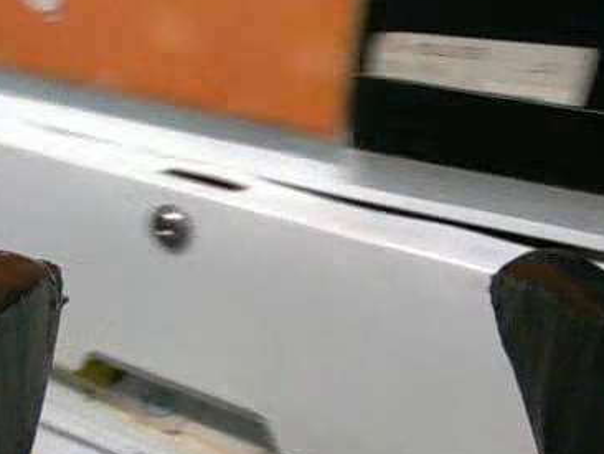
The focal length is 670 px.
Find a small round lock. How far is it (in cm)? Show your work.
Position in the image: (169, 227)
Endpoints: (153, 210), (187, 244)
Size in pixels = sqrt((187 - 153)**2 + (244 - 210)**2) = 48 px
Actual size ~ 2.2 cm
Distance = focal length * actual size / size in pixels = 670 * 2.2 / 48 = 30.7 cm
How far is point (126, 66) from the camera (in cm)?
29.7
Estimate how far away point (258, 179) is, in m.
0.29
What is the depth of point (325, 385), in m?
0.32
